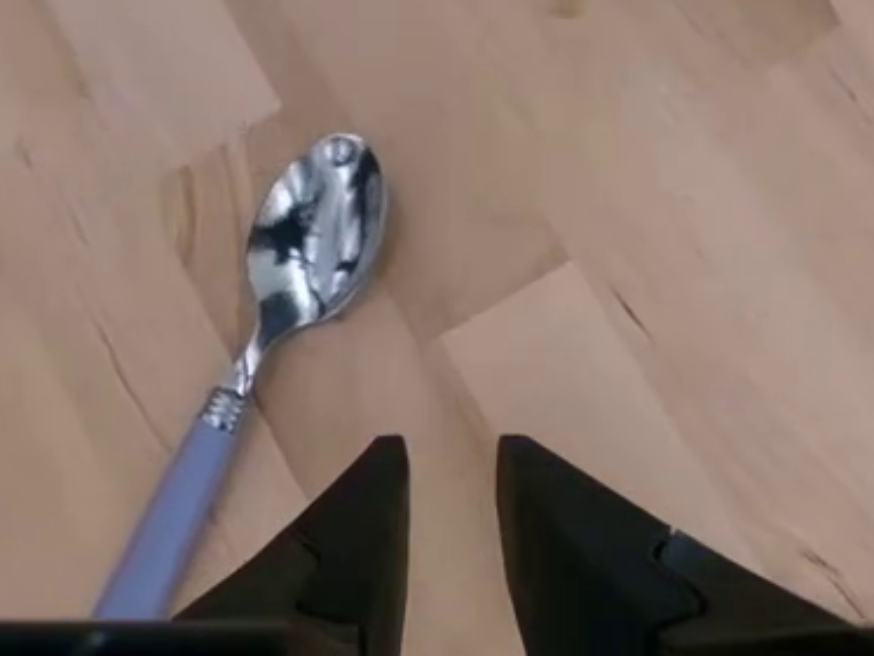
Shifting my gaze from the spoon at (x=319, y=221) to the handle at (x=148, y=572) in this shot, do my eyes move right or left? Left
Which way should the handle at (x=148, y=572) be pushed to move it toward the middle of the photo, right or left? Right
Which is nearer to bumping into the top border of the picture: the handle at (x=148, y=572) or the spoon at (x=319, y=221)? The spoon
